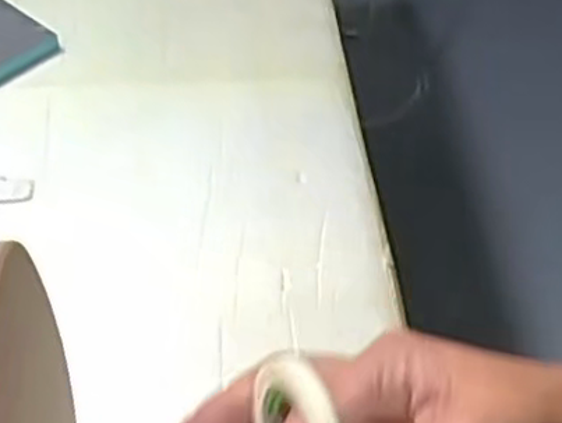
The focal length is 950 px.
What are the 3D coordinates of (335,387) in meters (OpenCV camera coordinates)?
(0.019, 0.062, 0.335)

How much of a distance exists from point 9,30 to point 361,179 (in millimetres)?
300

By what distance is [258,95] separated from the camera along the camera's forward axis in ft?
2.272

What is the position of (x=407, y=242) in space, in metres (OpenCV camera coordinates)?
(0.246, 0.059, 1.851)

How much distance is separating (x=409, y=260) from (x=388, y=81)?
34.7 cm

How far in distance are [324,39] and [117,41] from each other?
0.162 metres

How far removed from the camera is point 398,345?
33.2cm

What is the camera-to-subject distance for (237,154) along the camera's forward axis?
644 millimetres

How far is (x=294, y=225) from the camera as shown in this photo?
23.66 inches

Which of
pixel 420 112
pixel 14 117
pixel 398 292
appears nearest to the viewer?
pixel 398 292

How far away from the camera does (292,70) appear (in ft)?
2.378

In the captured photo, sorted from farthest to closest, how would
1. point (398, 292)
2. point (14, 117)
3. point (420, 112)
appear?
1. point (420, 112)
2. point (14, 117)
3. point (398, 292)

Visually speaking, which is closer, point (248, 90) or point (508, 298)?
point (248, 90)

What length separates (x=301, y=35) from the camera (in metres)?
0.747

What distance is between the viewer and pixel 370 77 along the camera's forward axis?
72.04 inches

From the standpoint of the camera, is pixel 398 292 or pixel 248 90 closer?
pixel 398 292

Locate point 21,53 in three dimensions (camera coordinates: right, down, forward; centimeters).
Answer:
(-19.5, -11.8, 70.7)

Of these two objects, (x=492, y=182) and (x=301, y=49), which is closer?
(x=301, y=49)

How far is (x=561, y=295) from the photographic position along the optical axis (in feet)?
6.269

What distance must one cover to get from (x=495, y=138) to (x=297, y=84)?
125.9 centimetres

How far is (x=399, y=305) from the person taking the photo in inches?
22.84

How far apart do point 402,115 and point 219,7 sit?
1093mm

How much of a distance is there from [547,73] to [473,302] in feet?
1.618
